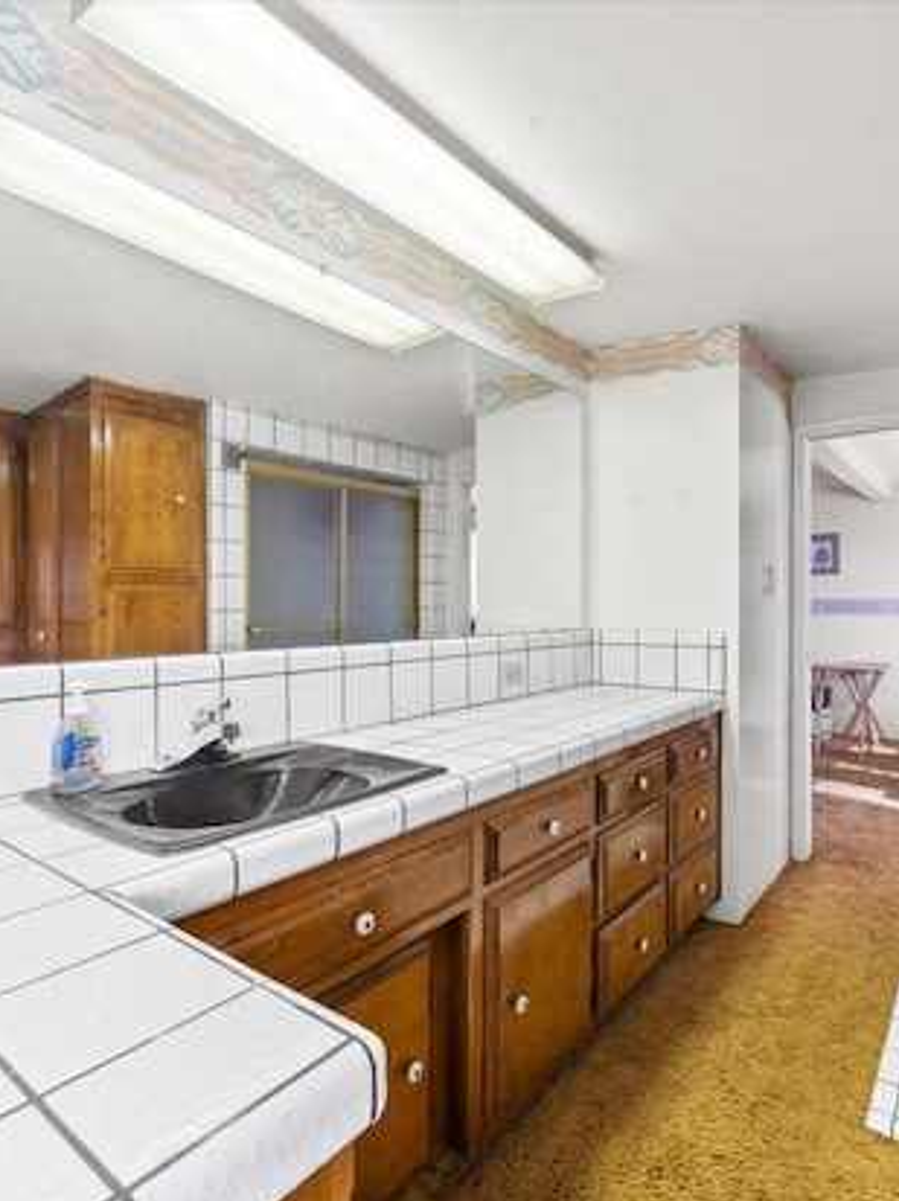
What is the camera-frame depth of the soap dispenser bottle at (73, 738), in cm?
115.5
